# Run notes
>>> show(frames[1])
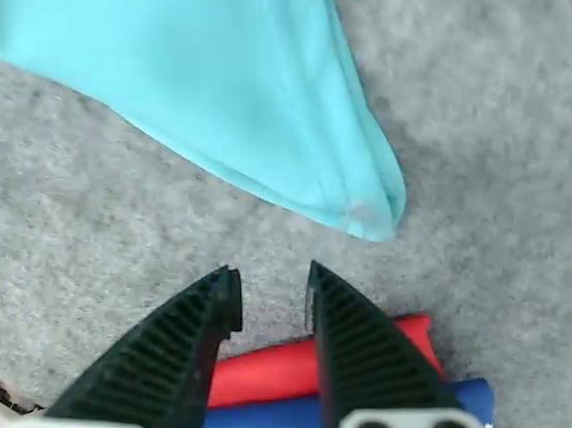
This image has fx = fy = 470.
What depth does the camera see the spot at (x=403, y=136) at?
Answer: 15.4 cm.
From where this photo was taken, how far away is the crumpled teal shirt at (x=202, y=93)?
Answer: 14.3 cm.
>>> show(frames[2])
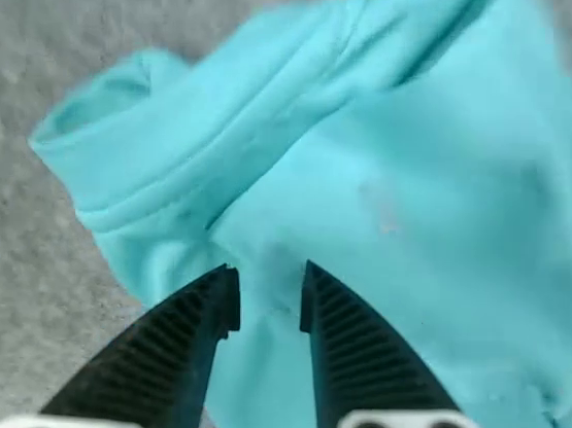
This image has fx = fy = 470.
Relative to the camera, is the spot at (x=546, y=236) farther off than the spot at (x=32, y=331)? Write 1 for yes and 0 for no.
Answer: 0
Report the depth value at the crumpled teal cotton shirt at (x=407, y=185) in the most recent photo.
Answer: 13.5 cm.
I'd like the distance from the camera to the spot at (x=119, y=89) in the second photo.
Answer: 12.7 cm.
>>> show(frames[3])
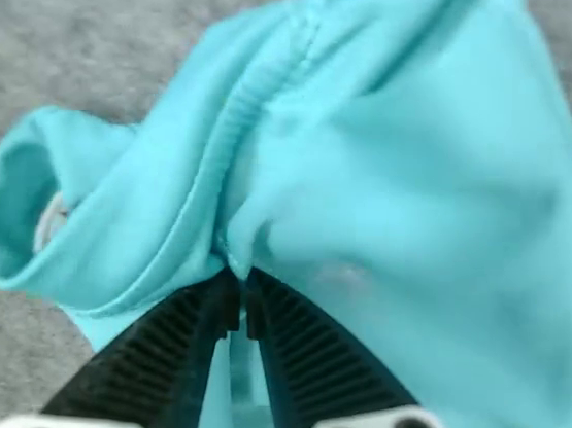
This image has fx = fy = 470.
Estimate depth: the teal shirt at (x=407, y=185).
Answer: 11.9 cm.
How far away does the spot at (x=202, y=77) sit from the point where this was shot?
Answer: 10.7 cm.
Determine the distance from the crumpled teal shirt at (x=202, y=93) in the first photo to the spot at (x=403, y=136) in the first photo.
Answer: 6.6 cm.
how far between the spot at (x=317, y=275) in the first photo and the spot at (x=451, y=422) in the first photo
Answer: 5.4 cm.
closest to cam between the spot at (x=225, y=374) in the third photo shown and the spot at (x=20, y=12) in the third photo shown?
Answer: The spot at (x=20, y=12) in the third photo shown.
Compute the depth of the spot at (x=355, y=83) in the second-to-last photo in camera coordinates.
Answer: 12.4 cm.
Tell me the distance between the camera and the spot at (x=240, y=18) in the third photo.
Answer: 10.7 cm.
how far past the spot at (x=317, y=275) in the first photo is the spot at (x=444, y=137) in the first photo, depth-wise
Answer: 2.6 cm.
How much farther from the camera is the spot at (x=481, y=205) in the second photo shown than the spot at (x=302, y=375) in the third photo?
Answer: 4.5 cm.
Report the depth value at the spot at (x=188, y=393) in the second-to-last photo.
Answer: 9.2 cm.
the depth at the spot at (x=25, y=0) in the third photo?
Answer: 10.6 cm.
